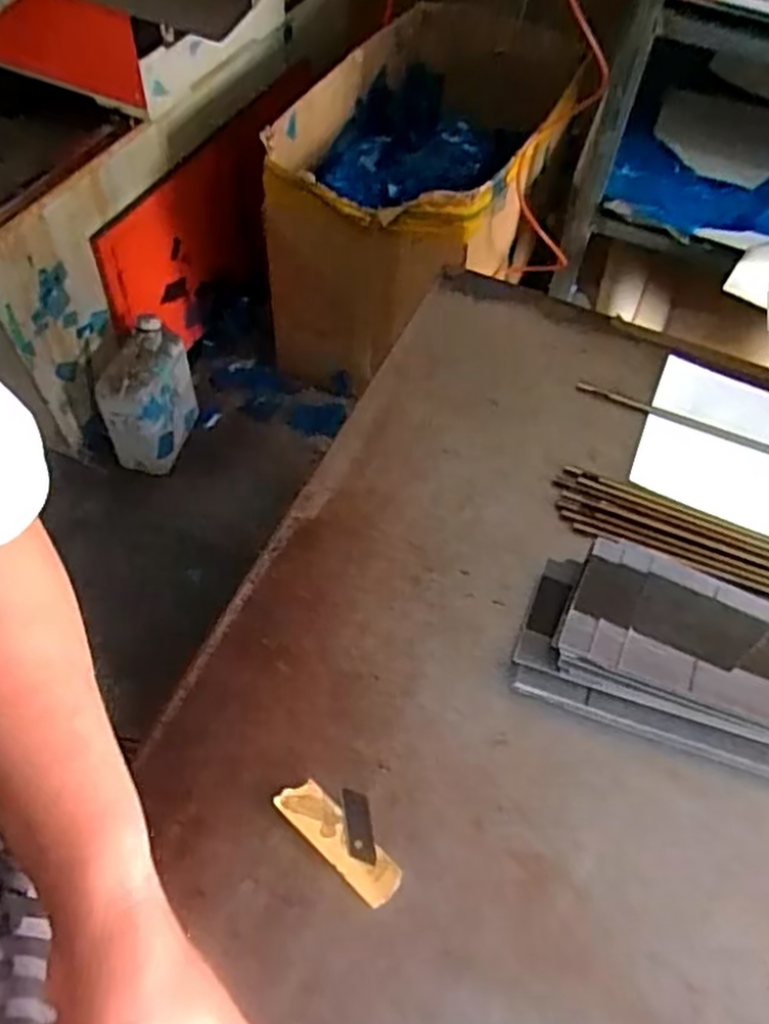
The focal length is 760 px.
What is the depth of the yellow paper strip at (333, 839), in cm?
49.2
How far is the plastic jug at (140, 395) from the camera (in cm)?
155.3
